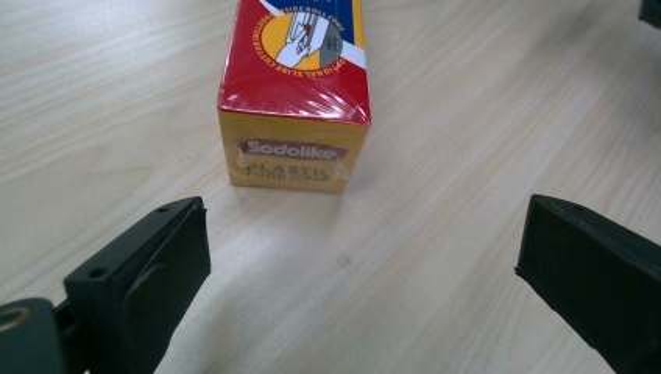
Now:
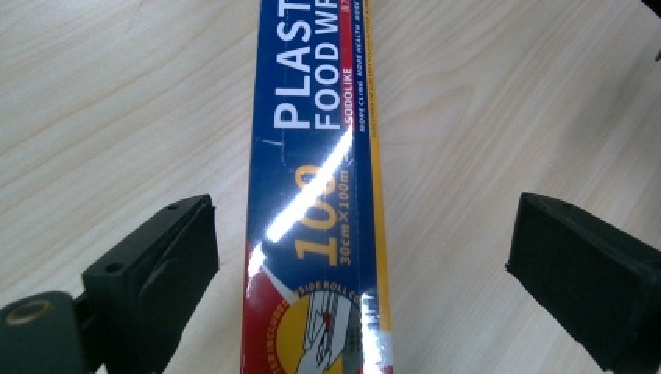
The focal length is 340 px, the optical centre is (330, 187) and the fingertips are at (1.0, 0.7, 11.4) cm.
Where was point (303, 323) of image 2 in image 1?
[286, 28]
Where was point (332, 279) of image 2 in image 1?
[313, 6]
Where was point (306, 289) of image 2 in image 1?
[290, 9]
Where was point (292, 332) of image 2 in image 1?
[276, 32]
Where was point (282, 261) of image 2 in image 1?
out of view
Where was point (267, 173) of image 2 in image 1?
out of view
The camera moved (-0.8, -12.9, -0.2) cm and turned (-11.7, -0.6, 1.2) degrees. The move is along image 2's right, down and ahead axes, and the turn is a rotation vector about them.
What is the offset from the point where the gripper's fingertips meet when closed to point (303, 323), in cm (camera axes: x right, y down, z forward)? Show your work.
Same point in image 1: (286, 28)
Lens distortion: small
With the camera's turn undone = (286, 28) rotated by (11.7, 0.6, -1.2) degrees = (280, -66)
Disparity in y = -66 - 323 = -389 px
Pixels from centre = -66 - 187 = -253 px
Depth = (focal length * move down - pixels from centre * move ahead) / disparity = (340 * (-12.9) - (-253) * (-0.2)) / (-389) = (-4386 - 50.6) / (-389) = -4436.6 / (-389) = 11.4 cm
Right of the camera = (x - centre x) * depth / focal length = (303 - 330) * 11.4 / 340 = -0.9 cm
Down from the camera = (y - centre y) * depth / focal length = (323 - 187) * 11.4 / 340 = 4.6 cm
From the fingertips = (right, down, depth) - fingertips = (-0.9, 4.6, 11.4) - (1.0, 0.7, 11.4) = (-1.9, 3.9, 0.0) cm
Between the fingers? no
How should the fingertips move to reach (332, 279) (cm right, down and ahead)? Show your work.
Same point in image 1: (313, 6)
Lens distortion: small
With the camera's turn undone = (313, 6) rotated by (11.7, 0.6, -1.2) degrees = (309, -95)
Disparity in y = -95 - 279 = -374 px
Pixels from centre = -95 - 187 = -282 px
Depth = (focal length * move down - pixels from centre * move ahead) / disparity = (340 * (-12.9) - (-282) * (-0.2)) / (-374) = (-4386 - 56.4) / (-374) = -4442.4 / (-374) = 11.9 cm
Right of the camera = (x - centre x) * depth / focal length = (332 - 330) * 11.9 / 340 = 0.1 cm
Down from the camera = (y - centre y) * depth / focal length = (279 - 187) * 11.9 / 340 = 3.2 cm
From the fingertips = (right, down, depth) - fingertips = (0.1, 3.2, 11.9) - (1.0, 0.7, 11.4) = (-0.9, 2.5, 0.5) cm
Between the fingers? no
